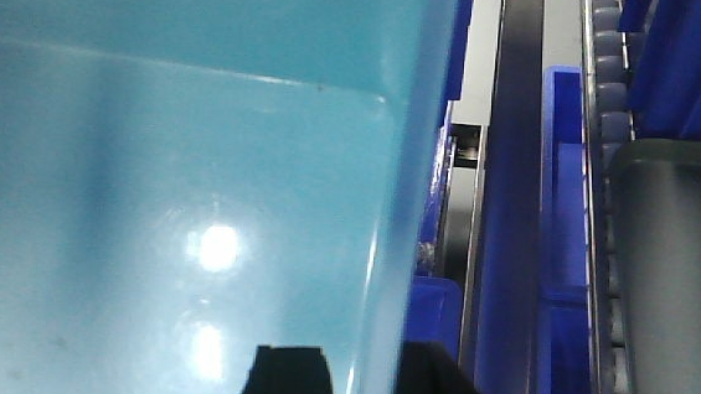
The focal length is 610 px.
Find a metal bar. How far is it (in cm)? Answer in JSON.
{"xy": [505, 307], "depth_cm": 39.6}
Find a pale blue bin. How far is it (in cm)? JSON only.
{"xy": [190, 130], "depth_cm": 20.9}
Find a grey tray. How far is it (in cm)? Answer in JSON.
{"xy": [675, 190], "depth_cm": 44.1}
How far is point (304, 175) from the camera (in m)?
0.207
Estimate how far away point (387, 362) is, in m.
0.091
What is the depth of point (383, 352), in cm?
9.2
